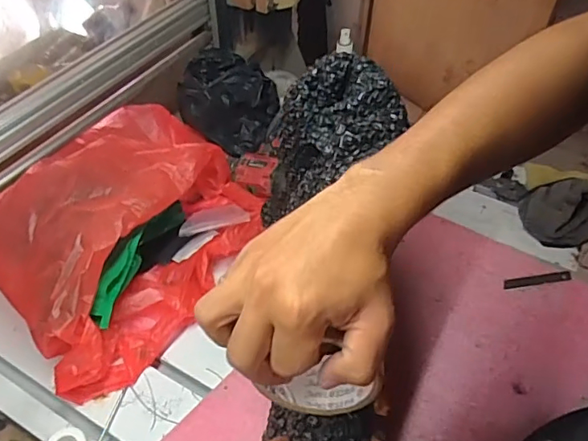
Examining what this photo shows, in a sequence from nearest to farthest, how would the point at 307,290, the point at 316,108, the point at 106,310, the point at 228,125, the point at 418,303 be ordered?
the point at 307,290, the point at 316,108, the point at 106,310, the point at 418,303, the point at 228,125

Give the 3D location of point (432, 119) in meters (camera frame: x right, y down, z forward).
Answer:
(0.094, -0.069, 0.356)

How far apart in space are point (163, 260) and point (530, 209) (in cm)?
55.8

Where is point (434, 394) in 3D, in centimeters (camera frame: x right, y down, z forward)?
(15.6, 19.3, 58.4)

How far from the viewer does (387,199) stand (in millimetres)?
321

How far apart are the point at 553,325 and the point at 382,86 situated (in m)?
0.38

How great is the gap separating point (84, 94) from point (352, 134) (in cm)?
42.7

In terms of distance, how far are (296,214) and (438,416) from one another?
359 millimetres

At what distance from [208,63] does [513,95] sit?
0.58 m

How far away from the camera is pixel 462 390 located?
0.58 metres

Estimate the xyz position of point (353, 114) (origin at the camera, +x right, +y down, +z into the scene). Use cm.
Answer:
(5.5, -9.8, 48.2)

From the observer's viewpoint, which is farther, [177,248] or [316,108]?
[177,248]

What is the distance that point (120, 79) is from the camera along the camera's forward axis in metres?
0.76

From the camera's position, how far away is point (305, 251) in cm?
30.2

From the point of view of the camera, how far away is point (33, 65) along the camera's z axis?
1045 mm

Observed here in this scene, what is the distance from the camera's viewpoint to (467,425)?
0.57 m

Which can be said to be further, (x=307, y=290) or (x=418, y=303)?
(x=418, y=303)

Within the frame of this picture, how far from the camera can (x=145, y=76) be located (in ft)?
2.72

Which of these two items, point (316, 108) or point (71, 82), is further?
point (71, 82)

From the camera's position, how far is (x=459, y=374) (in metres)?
0.59

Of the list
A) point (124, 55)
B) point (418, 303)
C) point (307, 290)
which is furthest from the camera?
point (124, 55)

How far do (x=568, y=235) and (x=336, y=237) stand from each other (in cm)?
60.9

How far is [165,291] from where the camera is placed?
67.1 cm
